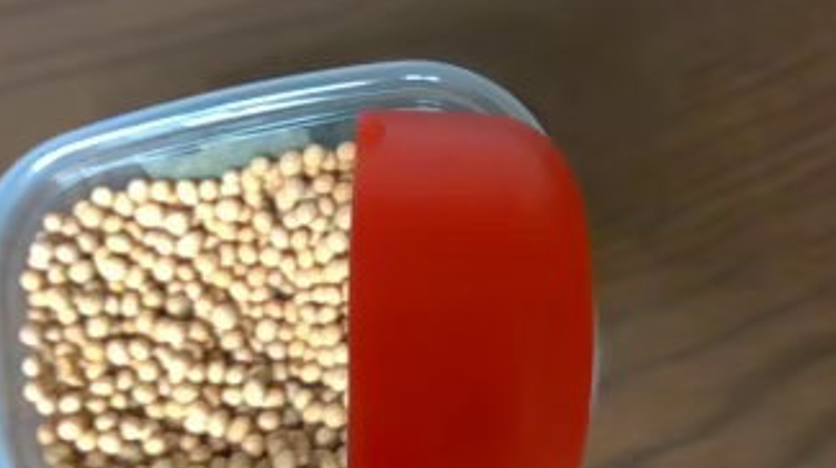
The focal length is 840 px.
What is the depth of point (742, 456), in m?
0.25
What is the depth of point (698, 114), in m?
0.27
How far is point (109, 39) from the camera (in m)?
0.31
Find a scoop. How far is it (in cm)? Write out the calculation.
Position in the image: (474, 327)
Opposite edges: (351, 379), (590, 384)
Span in the image = √((590 − 351)² + (384 − 379)²) = 239 px
Physical span ≈ 2.7 cm
Distance = focal length × physical span / span in the image = 840 × 2.7 / 239 = 9.5 cm
